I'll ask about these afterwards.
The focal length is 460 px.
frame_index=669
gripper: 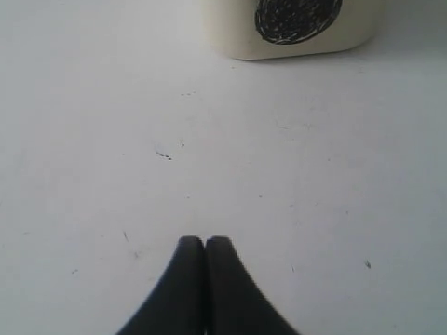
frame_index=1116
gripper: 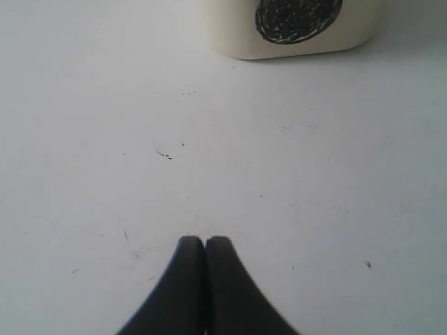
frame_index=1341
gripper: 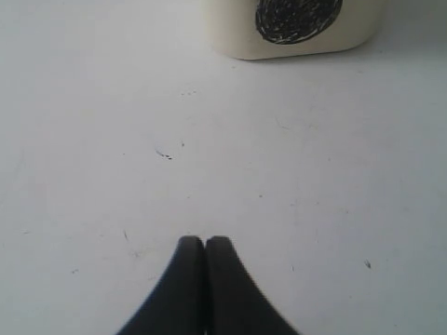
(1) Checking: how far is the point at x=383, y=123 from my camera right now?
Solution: 338 mm
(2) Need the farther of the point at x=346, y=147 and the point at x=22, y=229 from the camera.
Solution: The point at x=346, y=147
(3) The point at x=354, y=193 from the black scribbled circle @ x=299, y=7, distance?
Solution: 153 mm
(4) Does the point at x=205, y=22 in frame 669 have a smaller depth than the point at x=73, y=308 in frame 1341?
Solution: No
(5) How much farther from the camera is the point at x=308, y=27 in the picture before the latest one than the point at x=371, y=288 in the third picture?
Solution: 122 mm
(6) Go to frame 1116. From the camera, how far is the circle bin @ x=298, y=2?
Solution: 347 mm
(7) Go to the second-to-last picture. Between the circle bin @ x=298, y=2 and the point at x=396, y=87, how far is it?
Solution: 102 mm
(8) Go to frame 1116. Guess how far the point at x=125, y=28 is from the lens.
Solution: 447 mm
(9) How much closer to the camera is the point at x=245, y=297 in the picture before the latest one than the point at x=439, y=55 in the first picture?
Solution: 309 mm
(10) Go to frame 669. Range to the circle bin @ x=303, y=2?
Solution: 348 mm
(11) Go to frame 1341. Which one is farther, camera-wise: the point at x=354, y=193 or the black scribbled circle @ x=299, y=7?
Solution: The black scribbled circle @ x=299, y=7
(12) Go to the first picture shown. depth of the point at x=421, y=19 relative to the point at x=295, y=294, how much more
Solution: 193 mm
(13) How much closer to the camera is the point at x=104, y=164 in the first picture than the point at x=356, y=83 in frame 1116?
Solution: 55 mm
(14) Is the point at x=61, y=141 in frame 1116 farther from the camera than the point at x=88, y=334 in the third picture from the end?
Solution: Yes
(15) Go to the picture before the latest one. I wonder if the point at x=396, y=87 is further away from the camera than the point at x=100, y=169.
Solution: Yes
